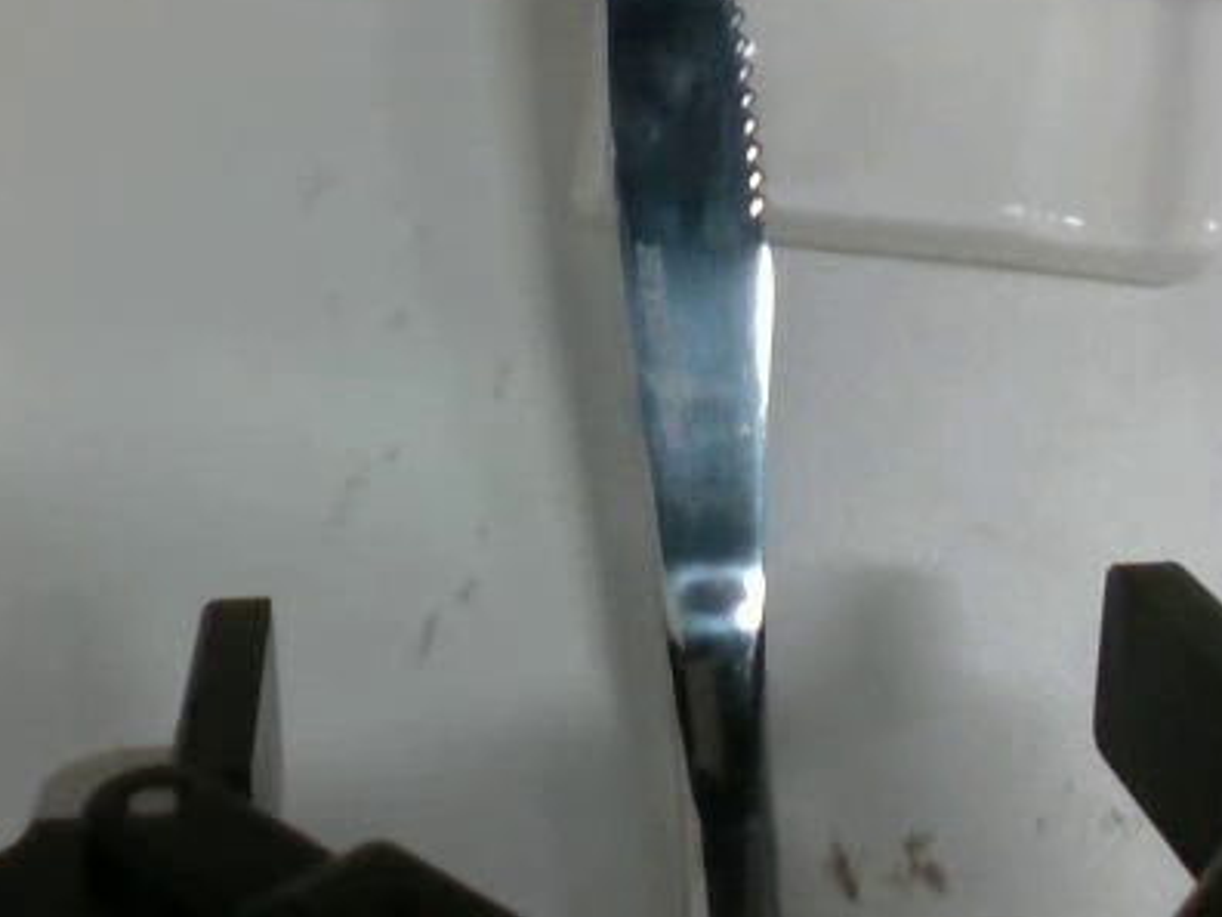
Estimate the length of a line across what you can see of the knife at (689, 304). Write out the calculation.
True size ≈ 1.7 cm
Edges: (628, 310), (772, 297)
Size in pixels = √((772 − 628)² + (310 − 297)²) = 145 px
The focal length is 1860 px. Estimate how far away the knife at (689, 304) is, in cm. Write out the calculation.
Depth = focal length × true size / size in pixels = 1860 × 1.7 / 145 = 21.8 cm
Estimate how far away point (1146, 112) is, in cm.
21.9
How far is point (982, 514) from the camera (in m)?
0.23
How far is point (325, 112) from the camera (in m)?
0.24
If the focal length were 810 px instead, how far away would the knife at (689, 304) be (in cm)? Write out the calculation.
Depth = focal length × true size / size in pixels = 810 × 1.7 / 145 = 9.5 cm
